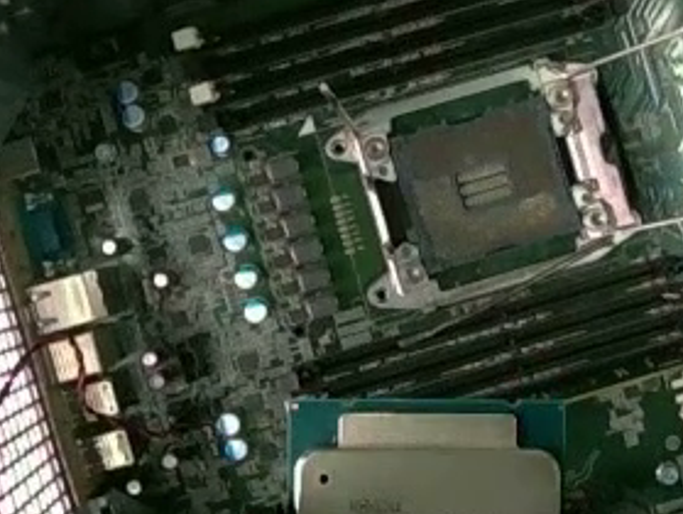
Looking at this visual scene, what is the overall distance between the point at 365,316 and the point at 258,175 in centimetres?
6.4

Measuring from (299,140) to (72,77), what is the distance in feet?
0.28

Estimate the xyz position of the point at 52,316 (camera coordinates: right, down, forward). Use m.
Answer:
(-0.096, 0.020, 0.326)

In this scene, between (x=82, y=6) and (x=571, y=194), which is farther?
(x=571, y=194)

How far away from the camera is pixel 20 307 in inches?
12.72

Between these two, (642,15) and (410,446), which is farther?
(642,15)

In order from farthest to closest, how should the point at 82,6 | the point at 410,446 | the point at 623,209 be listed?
the point at 623,209
the point at 82,6
the point at 410,446

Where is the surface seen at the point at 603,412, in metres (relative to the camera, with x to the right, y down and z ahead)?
(0.096, 0.057, 0.355)

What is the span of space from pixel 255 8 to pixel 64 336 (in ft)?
0.44

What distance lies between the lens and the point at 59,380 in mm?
329

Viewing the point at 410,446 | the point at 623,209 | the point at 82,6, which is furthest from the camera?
the point at 623,209

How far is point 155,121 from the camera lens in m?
0.35

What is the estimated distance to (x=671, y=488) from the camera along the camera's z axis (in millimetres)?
356

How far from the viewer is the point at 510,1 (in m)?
0.35

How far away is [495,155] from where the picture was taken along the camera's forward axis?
34.9cm

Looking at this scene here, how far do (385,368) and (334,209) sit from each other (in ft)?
0.20

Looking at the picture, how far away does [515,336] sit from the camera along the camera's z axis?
1.151 ft

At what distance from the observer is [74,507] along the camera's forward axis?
12.72 inches

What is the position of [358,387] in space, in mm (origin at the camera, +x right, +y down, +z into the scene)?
(6, 47, 351)

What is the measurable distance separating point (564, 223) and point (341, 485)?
0.22 metres

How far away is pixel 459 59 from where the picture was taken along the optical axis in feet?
1.15

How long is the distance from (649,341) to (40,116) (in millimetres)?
235

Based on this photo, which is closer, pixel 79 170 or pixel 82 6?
pixel 82 6
